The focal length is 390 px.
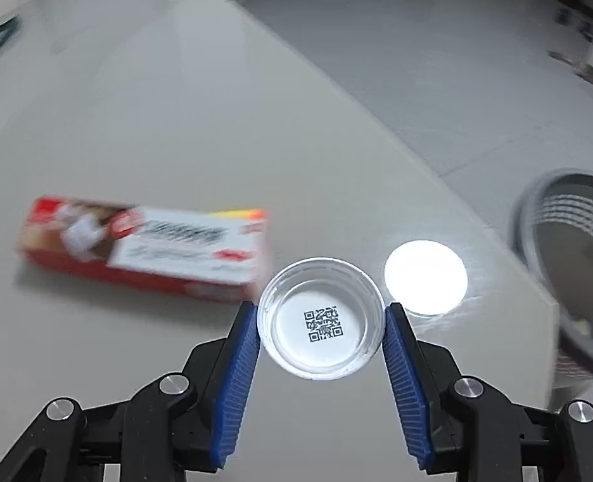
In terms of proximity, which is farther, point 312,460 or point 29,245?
point 29,245

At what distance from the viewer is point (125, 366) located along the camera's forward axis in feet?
0.830

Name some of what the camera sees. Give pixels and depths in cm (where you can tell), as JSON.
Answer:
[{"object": "round clear plastic lid", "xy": [320, 326]}, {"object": "grey table", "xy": [144, 120], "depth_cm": 39.2}]

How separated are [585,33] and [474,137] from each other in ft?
7.066

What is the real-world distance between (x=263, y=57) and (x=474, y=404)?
0.477 metres

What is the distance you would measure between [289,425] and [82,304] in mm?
185

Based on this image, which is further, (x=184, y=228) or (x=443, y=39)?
(x=443, y=39)

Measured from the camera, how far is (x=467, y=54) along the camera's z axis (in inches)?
71.54

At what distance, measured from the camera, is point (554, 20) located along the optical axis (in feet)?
7.458

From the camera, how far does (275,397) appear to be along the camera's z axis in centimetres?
24.4

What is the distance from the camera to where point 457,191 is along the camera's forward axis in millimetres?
1279

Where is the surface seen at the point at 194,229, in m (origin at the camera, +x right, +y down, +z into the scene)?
(-0.073, -0.007, 0.270)

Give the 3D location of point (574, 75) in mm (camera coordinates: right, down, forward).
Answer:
(1725, -1010, 1797)

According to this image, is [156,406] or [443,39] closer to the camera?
[156,406]

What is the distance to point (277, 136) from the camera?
0.375m

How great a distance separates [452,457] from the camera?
6.4 centimetres

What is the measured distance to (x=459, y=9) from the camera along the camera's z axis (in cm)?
218.0

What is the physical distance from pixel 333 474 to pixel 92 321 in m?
0.207
